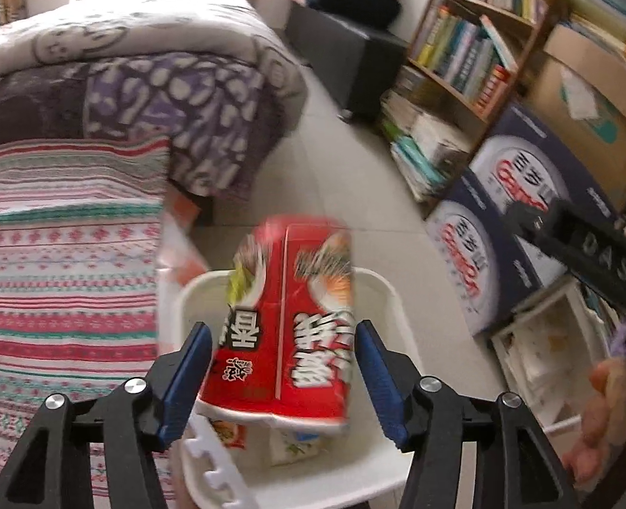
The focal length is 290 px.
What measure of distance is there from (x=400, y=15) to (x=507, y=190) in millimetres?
1304

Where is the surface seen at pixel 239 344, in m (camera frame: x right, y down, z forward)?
(-0.027, 0.034, 0.105)

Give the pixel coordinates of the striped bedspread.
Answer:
[27,245]

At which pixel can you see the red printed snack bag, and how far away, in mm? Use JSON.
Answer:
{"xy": [284, 321], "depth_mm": 108}

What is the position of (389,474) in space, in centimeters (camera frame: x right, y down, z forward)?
(7.8, 20.4, 21.2)

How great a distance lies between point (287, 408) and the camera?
96 millimetres

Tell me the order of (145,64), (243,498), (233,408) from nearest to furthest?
(233,408) → (243,498) → (145,64)

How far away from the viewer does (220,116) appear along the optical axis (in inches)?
14.56

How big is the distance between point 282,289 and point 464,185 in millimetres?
719

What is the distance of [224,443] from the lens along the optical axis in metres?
0.345

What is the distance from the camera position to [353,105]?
103.7cm

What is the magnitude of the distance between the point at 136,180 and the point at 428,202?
788 millimetres

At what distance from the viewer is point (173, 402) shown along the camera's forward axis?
0.219 ft

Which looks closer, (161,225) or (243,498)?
(243,498)

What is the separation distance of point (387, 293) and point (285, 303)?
0.220 metres

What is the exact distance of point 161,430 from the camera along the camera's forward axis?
5.7 centimetres

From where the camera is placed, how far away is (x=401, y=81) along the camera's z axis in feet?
2.921

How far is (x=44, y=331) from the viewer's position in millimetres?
167

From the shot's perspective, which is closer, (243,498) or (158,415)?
(158,415)
